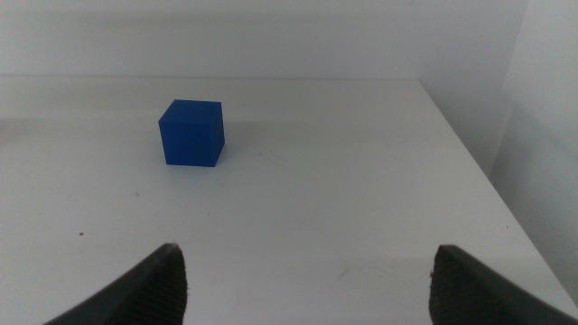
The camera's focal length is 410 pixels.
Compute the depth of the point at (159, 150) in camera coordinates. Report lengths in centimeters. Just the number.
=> 45.8
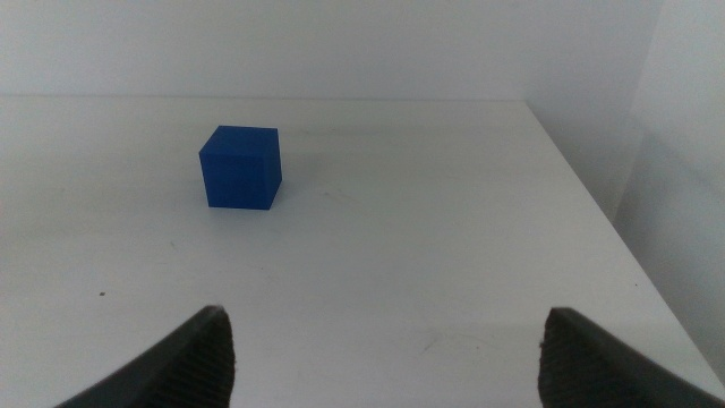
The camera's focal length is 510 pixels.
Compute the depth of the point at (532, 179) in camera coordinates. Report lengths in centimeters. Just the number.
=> 48.7
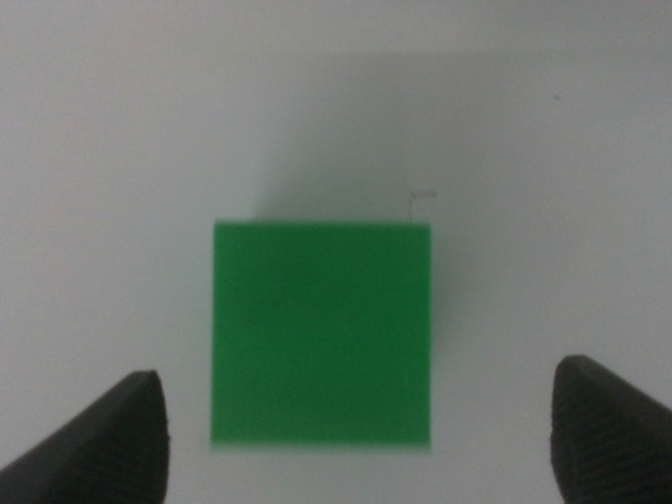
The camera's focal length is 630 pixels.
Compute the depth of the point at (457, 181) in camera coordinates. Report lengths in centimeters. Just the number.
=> 19.2
